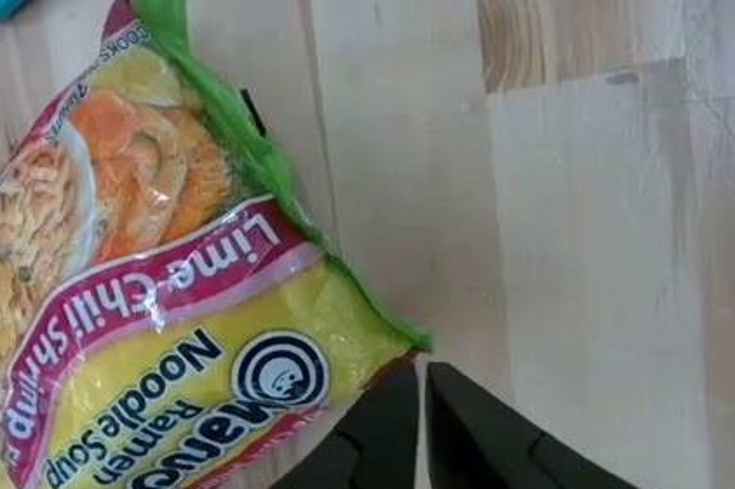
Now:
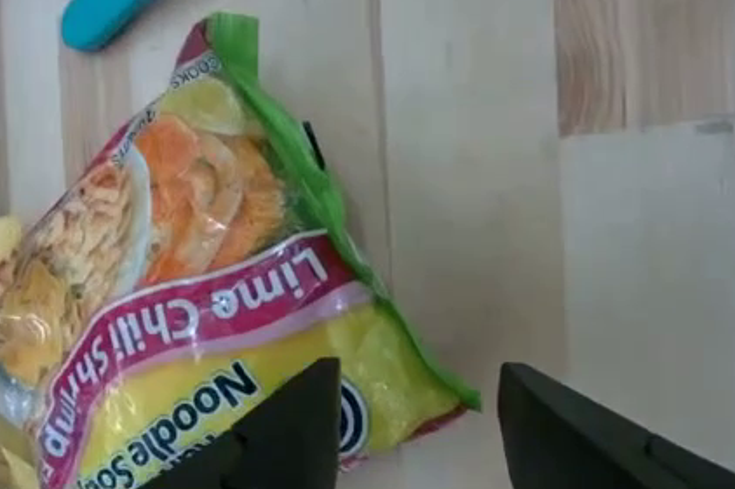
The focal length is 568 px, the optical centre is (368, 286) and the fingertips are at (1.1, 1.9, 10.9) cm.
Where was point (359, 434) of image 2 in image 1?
[321, 385]
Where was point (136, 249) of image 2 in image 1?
[84, 227]
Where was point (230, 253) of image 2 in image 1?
[181, 224]
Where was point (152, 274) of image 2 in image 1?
[103, 250]
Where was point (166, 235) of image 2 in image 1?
[113, 211]
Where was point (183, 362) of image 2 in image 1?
[145, 334]
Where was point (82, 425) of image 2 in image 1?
[46, 405]
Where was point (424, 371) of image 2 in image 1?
[376, 320]
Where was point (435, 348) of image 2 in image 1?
[386, 298]
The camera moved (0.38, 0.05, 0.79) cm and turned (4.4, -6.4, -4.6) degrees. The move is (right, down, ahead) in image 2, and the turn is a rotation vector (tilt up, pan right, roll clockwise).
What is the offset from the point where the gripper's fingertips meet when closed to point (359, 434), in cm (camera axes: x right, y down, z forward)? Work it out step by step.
Match in image 1: (321, 385)
Lens distortion: small
With the camera's turn undone = (321, 385) rotated by (-4.4, 6.4, 4.6) degrees = (375, 429)
Disparity in x = 375 - 359 = 16 px
Pixels from centre = 375 - 368 = 7 px
Depth = (focal length · move right - pixels from centre · move ahead) / disparity = (568 · 0.38 - 7 · 0.79) / 16 = (215.84 - 5.53) / 16 = 210.31 / 16 = 13.1 cm
Right of the camera = (x - centre x) · depth / focal length = (359 - 368) · 13.1 / 568 = -0.2 cm
Down from the camera = (y - centre y) · depth / focal length = (434 - 286) · 13.1 / 568 = 3.4 cm
From the fingertips = (right, down, depth) - fingertips = (-0.2, 3.4, 13.1) - (1.1, 1.9, 10.9) = (-1.3, 1.5, 2.2) cm
Between the fingers? no
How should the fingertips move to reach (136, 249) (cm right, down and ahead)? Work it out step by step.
Match in image 1: (84, 227)
Lens distortion: small
With the camera's turn undone = (84, 227) rotated by (-4.4, 6.4, 4.6) degrees = (164, 254)
Disparity in x = 164 - 136 = 28 px
Pixels from centre = 164 - 368 = -204 px
Depth = (focal length · move right - pixels from centre · move ahead) / disparity = (568 · 0.38 - (-204) · 0.79) / 28 = (215.84 - (-161.16)) / 28 = 377 / 28 = 13.5 cm
Right of the camera = (x - centre x) · depth / focal length = (136 - 368) · 13.5 / 568 = -5.5 cm
Down from the camera = (y - centre y) · depth / focal length = (249 - 286) · 13.5 / 568 = -0.9 cm
From the fingertips = (right, down, depth) - fingertips = (-5.5, -0.9, 13.5) - (1.1, 1.9, 10.9) = (-6.6, -2.8, 2.6) cm
Between the fingers? no
